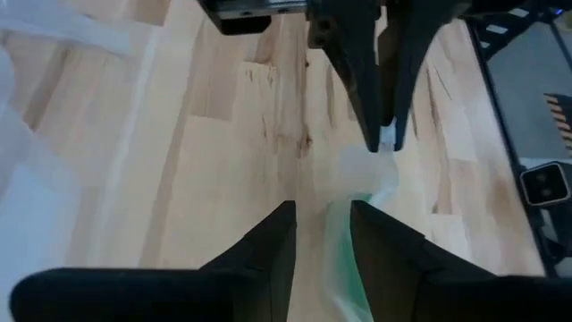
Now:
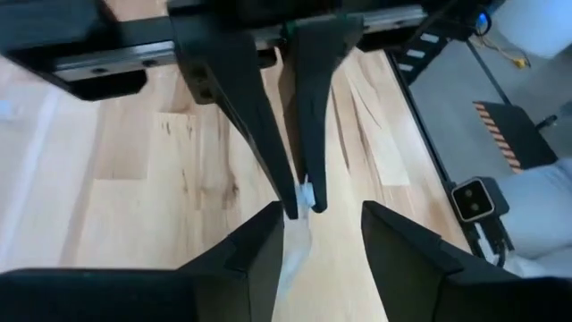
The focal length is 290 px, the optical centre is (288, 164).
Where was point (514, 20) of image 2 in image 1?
out of view
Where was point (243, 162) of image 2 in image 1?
[317, 116]
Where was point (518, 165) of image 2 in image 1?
out of view
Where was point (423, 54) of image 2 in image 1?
[505, 29]
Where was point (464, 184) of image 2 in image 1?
[537, 168]
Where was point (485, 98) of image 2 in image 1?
[561, 91]
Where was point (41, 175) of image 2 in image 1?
[146, 105]
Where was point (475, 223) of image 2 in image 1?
[542, 209]
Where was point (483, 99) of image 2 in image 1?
[558, 92]
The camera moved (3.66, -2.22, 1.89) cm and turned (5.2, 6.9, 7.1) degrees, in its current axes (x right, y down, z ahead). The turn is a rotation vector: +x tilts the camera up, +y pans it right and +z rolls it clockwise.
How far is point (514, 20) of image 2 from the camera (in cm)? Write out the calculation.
In image 1: out of view, so can't triangulate
Depth by eye ≈ 269.6 cm
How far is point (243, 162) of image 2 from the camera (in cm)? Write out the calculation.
In image 1: (317, 116)
Lens distortion: small
With the camera's turn undone = (317, 116) rotated by (-5.2, -6.9, -7.1) degrees = (277, 142)
Shift in x = 277 - 243 = 34 px
Pixels from centre = 277 - 288 = -11 px
Depth = (focal length · move right - pixels from centre · move ahead) / shift = (290 · 3.66 - (-11) · 1.89) / 34 = (1061.4 - (-20.79)) / 34 = 1082.19 / 34 = 31.8 cm
